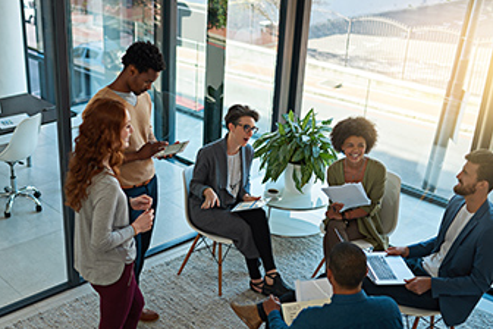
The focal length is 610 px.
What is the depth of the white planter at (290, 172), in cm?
477.0
